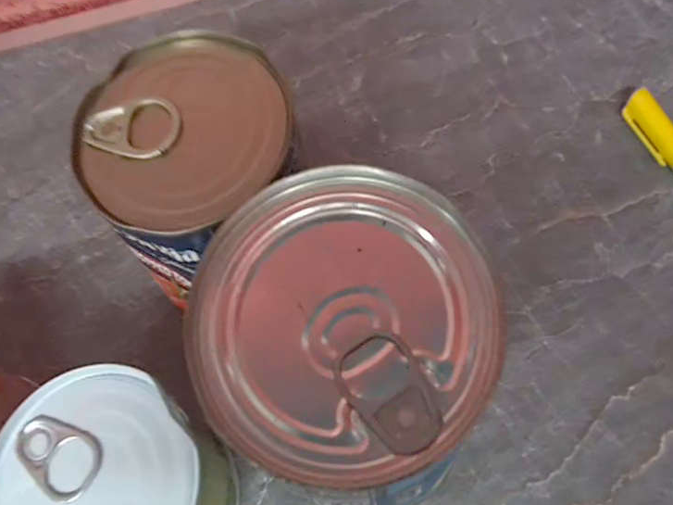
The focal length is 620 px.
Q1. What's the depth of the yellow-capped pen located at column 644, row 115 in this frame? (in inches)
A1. Its depth is about 11.6 inches.

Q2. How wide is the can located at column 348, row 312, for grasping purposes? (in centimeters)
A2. That'd be about 8.5 centimeters.

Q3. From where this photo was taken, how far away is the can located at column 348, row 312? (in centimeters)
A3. 17.0 centimeters or so.

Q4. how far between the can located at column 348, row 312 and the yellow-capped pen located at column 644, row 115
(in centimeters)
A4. Close to 21.0 centimeters.

